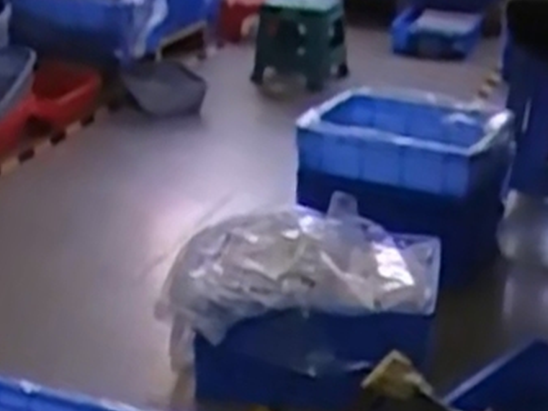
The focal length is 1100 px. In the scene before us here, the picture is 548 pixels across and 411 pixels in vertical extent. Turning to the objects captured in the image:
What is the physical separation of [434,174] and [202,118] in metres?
0.938

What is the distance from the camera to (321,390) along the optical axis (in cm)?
178.6

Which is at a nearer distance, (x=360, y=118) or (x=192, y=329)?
(x=192, y=329)

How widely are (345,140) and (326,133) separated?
0.040m

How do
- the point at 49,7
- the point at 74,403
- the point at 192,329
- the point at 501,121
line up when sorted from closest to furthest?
1. the point at 74,403
2. the point at 192,329
3. the point at 501,121
4. the point at 49,7

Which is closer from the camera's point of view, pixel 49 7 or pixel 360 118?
pixel 360 118

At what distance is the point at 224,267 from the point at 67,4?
4.056 feet

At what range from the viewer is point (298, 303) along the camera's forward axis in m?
1.714

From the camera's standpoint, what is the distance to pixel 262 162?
2.657 metres

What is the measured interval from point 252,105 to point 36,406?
1.717 meters

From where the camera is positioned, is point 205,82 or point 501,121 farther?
point 205,82

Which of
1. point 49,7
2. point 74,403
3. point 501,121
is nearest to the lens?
point 74,403

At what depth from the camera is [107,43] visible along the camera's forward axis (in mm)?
2869

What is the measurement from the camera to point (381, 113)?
7.266 ft

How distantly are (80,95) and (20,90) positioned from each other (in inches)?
17.99

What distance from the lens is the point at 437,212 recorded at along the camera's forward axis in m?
2.123

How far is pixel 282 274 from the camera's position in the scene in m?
1.745

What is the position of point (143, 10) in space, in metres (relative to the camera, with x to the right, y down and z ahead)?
(-0.334, -0.499, 2.834)

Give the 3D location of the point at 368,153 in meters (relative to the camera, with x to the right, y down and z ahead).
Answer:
(0.179, -0.099, 2.072)

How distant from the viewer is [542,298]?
7.830 feet

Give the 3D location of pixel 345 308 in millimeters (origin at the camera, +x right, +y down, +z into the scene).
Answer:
(112, 160, 1712)

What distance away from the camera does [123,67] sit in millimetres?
2846

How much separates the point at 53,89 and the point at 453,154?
1.235 metres
